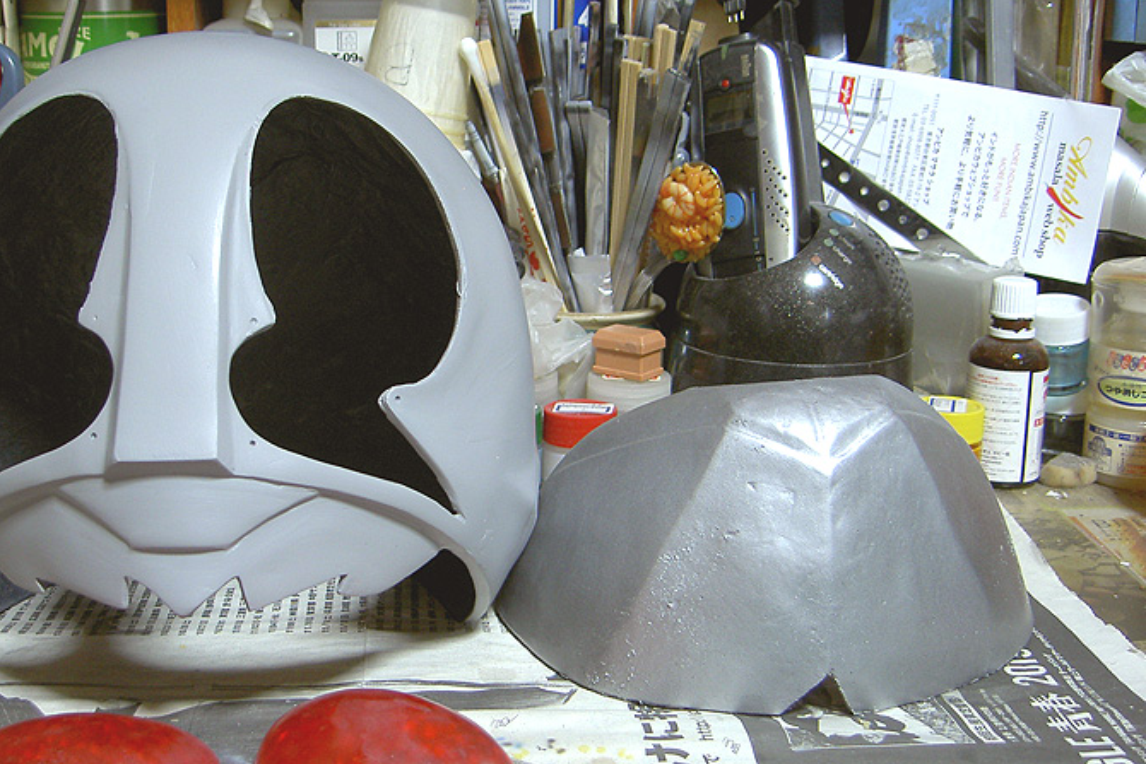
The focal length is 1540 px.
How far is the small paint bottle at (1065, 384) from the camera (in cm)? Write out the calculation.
Edges: (1063, 293), (1059, 451)
Real size ≈ 7.8 cm
Apparent size = √((1063 − 1059)² + (451 − 293)²) = 158 px
Depth = focal length × real size ÷ apparent size = 1540 × 7.8 ÷ 158 = 76.0 cm
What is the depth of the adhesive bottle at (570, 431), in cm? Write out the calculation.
Edges: (541, 474), (616, 406)
Real size ≈ 4.5 cm
Apparent size = √((616 − 541)² + (474 − 406)²) = 101 px
Depth = focal length × real size ÷ apparent size = 1540 × 4.5 ÷ 101 = 68.6 cm
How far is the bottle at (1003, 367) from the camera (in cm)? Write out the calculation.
Edges: (1007, 275), (1007, 486)
Real size ≈ 9.8 cm
Apparent size = 486 − 275 = 211 px
Depth = focal length × real size ÷ apparent size = 1540 × 9.8 ÷ 211 = 71.5 cm
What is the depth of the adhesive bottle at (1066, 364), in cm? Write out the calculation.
Edges: (1063, 293), (1056, 452)
Real size ≈ 7.8 cm
Apparent size = √((1063 − 1056)² + (452 − 293)²) = 159 px
Depth = focal length × real size ÷ apparent size = 1540 × 7.8 ÷ 159 = 75.5 cm
